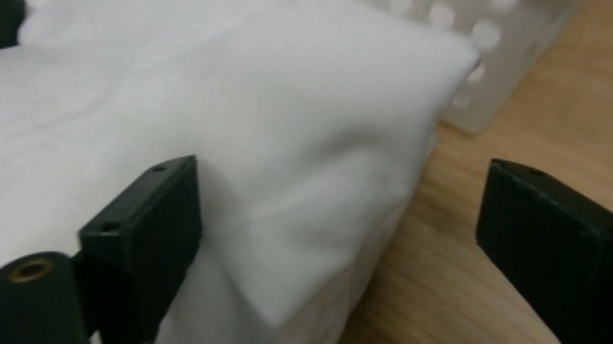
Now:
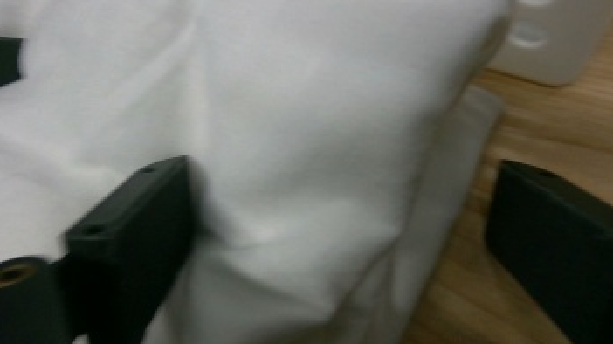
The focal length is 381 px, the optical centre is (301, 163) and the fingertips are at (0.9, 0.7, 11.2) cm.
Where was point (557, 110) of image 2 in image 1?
[470, 150]
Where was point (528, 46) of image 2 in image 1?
[458, 104]
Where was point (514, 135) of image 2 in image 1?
[439, 165]
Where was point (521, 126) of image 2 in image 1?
[444, 159]
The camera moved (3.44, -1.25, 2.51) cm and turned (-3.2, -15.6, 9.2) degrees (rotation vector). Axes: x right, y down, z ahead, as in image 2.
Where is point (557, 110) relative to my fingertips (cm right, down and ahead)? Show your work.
Same point in image 1: (470, 150)
Lens distortion: small
Corrected for the turn = (470, 150) rotated by (3.2, 15.6, -9.2) degrees = (609, 83)
Parallax in x = 609 - 557 = 52 px
Pixels from centre = 609 - 301 = 308 px
Depth = (focal length × move right - pixels from centre × move ahead) / parallax = (381 × 3.44 - 308 × 2.51) / 52 = (1310.64 - 773.08) / 52 = 537.56 / 52 = 10.3 cm
Right of the camera = (x - centre x) × depth / focal length = (557 - 301) × 10.3 / 381 = 6.9 cm
Down from the camera = (y - centre y) × depth / focal length = (110 - 163) × 10.3 / 381 = -1.4 cm
From the fingertips = (right, down, depth) - fingertips = (6.9, -1.4, 10.3) - (0.9, 0.7, 11.2) = (6.0, -2.1, -0.9) cm
If I closed now, would that point be between the fingertips? no
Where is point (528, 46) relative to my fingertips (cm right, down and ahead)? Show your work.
Same point in image 1: (458, 104)
Lens distortion: small
Corrected for the turn = (458, 104) rotated by (3.2, 15.6, -9.2) degrees = (585, 32)
Parallax in x = 585 - 528 = 57 px
Pixels from centre = 585 - 301 = 284 px
Depth = (focal length × move right - pixels from centre × move ahead) / parallax = (381 × 3.44 - 284 × 2.51) / 57 = (1310.64 - 712.84) / 57 = 597.8 / 57 = 10.5 cm
Right of the camera = (x - centre x) × depth / focal length = (528 - 301) × 10.5 / 381 = 6.3 cm
Down from the camera = (y - centre y) × depth / focal length = (46 - 163) × 10.5 / 381 = -3.2 cm
From the fingertips = (right, down, depth) - fingertips = (6.3, -3.2, 10.5) - (0.9, 0.7, 11.2) = (5.4, -3.9, -0.7) cm
If I closed now, would that point be between the fingertips? no
